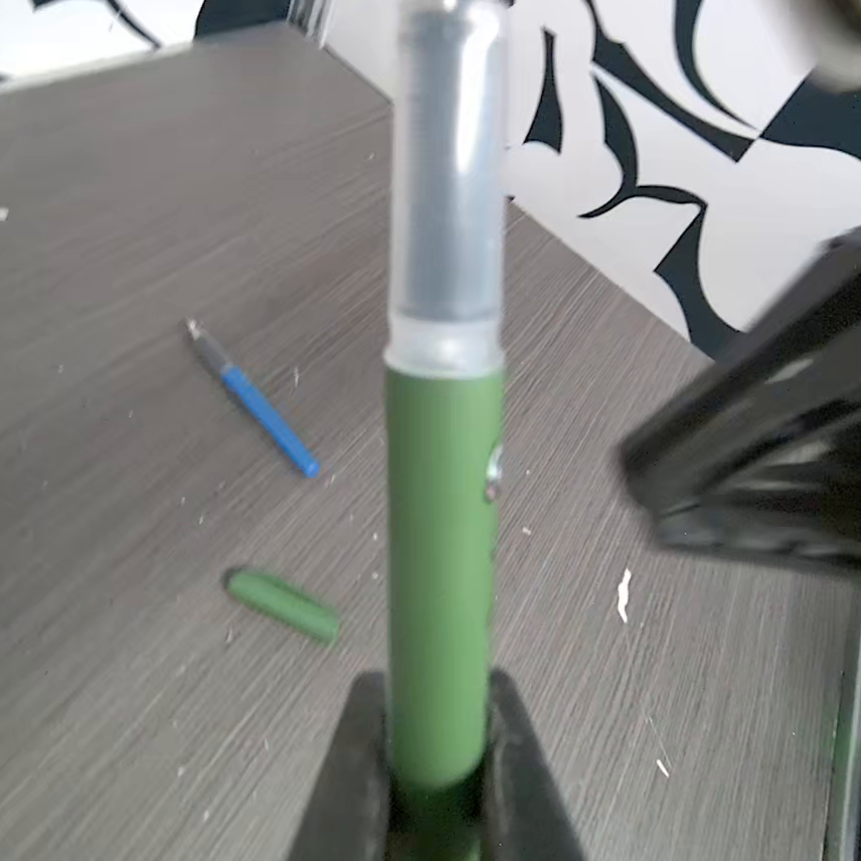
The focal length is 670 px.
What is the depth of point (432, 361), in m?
0.06
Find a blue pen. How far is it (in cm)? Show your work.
Pixel: (211, 354)
Opposite edges: (186, 326), (317, 473)
Size in pixels = sqrt((317 - 186)^2 + (473 - 326)^2) = 197 px
Actual size ≈ 12.4 cm
Distance from the camera = focal length * actual size / size in pixels = 670 * 12.4 / 197 = 42.2 cm
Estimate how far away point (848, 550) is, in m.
0.14
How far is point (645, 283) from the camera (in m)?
0.71
